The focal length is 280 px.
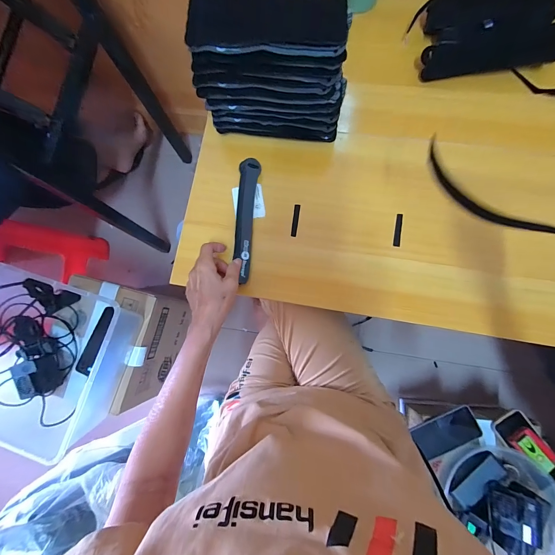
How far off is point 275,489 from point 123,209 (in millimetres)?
1023

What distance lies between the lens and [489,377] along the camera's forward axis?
2.743 feet

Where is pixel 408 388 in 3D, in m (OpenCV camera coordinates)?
(0.407, 0.344, 0.868)

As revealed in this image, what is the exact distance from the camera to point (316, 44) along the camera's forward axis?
0.349 m

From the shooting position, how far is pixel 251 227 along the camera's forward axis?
1.469 ft

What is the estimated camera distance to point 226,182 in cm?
48.8

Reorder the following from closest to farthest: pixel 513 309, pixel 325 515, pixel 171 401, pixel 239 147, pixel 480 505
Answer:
pixel 325 515, pixel 171 401, pixel 513 309, pixel 239 147, pixel 480 505

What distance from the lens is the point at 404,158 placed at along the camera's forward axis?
457 millimetres

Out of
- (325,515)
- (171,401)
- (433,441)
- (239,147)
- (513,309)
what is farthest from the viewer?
(433,441)

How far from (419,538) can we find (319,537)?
0.242 ft

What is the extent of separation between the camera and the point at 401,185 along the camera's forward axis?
446 millimetres

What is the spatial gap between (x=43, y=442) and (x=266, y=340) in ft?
2.092

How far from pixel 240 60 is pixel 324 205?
0.229 metres

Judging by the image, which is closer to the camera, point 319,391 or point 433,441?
point 319,391

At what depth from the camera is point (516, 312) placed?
413 millimetres

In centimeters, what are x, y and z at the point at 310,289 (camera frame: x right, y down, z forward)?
(5.2, 1.9, 44.5)

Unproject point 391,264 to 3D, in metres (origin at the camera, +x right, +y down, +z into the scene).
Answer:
(0.179, -0.020, 0.439)

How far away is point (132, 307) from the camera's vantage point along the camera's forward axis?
67.3 centimetres

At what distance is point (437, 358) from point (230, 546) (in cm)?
84.9

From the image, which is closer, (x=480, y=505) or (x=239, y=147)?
(x=239, y=147)

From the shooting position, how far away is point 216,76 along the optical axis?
1.284 ft

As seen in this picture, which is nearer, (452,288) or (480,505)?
(452,288)
